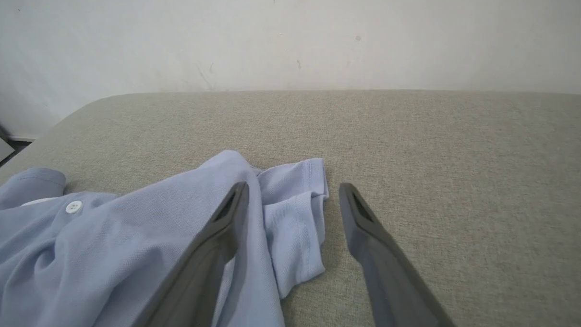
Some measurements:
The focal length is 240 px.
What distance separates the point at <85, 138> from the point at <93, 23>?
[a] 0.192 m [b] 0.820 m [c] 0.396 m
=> c
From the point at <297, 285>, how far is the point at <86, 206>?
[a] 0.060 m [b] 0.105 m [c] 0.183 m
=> c
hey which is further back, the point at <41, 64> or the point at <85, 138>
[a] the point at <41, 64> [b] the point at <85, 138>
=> a
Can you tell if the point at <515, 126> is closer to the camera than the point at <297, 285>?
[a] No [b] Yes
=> a
